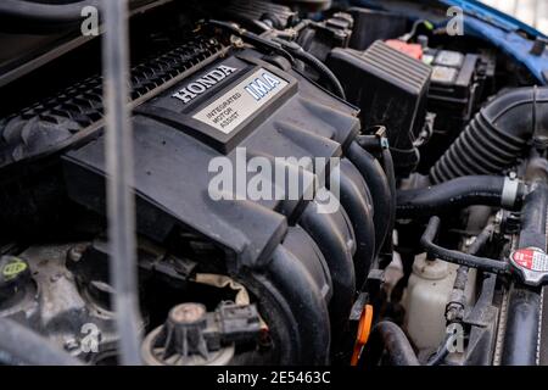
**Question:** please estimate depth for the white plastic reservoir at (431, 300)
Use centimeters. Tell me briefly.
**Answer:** Looking through the camera, the white plastic reservoir at (431, 300) is about 149.0 cm away.

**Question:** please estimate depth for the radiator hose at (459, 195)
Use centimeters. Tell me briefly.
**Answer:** Looking through the camera, the radiator hose at (459, 195) is about 155.2 cm away.

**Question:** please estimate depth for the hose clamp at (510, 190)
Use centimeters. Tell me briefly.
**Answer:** Looking through the camera, the hose clamp at (510, 190) is about 151.5 cm away.

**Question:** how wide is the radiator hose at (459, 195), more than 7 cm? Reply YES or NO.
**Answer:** NO.

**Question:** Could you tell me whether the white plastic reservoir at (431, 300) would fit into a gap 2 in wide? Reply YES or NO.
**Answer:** NO.

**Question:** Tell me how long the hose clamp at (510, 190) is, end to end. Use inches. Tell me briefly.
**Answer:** Measured end to end, the hose clamp at (510, 190) is approximately 1.9 in.

